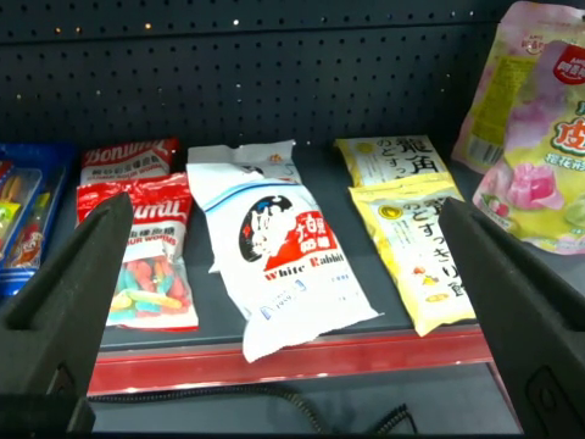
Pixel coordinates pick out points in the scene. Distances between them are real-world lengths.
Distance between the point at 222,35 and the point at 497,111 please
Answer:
321 mm
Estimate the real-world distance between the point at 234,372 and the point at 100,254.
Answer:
295 mm
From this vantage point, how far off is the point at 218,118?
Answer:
499 mm
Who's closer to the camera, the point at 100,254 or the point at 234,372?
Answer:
the point at 100,254
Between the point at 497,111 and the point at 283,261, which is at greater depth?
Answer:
the point at 497,111
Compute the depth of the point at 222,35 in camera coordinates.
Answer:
430 mm
